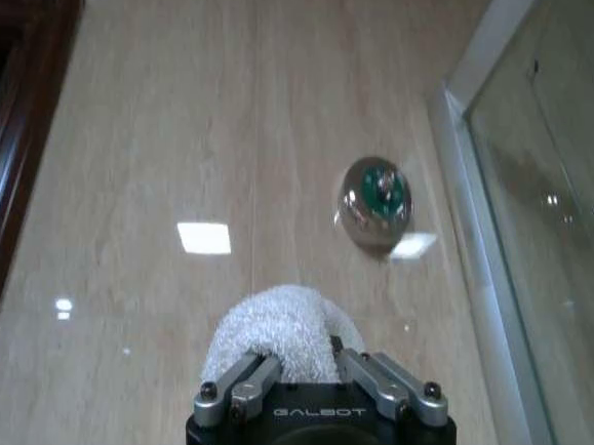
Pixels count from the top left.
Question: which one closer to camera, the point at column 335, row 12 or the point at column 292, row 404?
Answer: The point at column 292, row 404

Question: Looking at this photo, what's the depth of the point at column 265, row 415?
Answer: 12.5cm

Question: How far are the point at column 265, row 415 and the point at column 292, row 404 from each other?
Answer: 1.2cm

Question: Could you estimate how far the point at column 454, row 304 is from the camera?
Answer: 39.9cm

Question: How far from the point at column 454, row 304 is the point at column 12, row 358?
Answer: 47.2cm

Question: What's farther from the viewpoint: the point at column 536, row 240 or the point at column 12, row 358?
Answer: The point at column 536, row 240

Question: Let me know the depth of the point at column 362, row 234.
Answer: 40.2cm

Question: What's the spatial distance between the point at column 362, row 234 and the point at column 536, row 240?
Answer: 19.1cm

